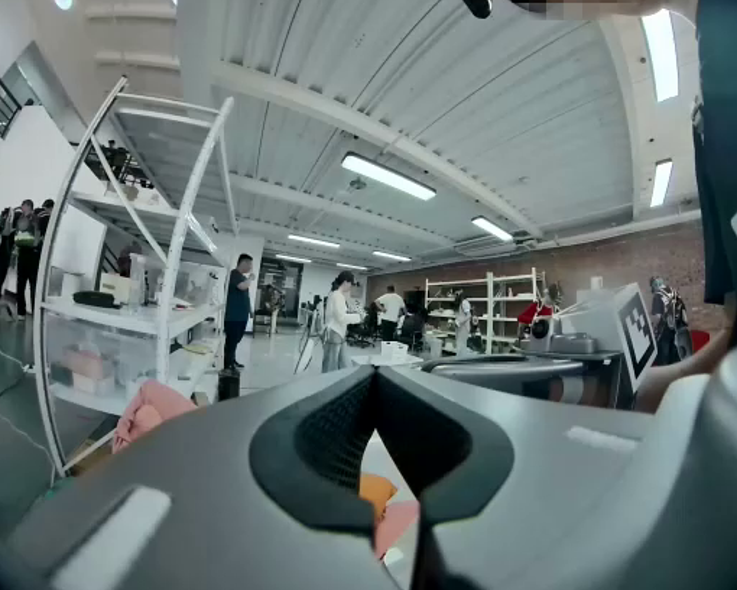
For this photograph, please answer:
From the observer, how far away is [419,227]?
14.558 ft

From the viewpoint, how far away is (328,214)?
4017mm

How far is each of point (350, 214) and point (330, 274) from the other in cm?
210.9

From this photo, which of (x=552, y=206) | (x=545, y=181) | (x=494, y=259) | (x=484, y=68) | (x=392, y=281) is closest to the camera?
(x=484, y=68)

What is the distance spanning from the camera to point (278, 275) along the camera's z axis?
4.933 metres

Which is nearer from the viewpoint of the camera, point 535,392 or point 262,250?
point 535,392

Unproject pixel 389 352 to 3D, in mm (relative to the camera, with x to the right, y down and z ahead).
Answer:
(284, 786, 2979)

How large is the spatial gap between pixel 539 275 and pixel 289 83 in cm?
502.4

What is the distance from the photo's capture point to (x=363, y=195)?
327.9 cm

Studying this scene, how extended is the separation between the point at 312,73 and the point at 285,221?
12.033 feet

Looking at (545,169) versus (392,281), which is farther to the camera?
(392,281)

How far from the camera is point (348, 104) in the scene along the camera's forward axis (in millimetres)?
1511

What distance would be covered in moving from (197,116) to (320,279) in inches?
168.68

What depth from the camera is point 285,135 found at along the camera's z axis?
6.312 ft

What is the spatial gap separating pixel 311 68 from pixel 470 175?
2.235 metres

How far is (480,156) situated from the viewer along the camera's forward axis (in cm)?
203.0

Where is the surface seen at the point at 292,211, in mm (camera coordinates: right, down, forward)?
(-1521, -1620, 3983)

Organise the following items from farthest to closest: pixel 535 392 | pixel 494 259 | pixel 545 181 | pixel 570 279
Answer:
pixel 494 259 → pixel 570 279 → pixel 545 181 → pixel 535 392

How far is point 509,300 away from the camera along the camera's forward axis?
4.066 metres

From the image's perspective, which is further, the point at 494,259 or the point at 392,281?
the point at 392,281

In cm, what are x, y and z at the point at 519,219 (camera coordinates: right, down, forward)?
(263.2, -124.2, 316.3)

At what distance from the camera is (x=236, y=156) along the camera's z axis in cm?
228.2

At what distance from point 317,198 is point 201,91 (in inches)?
94.42
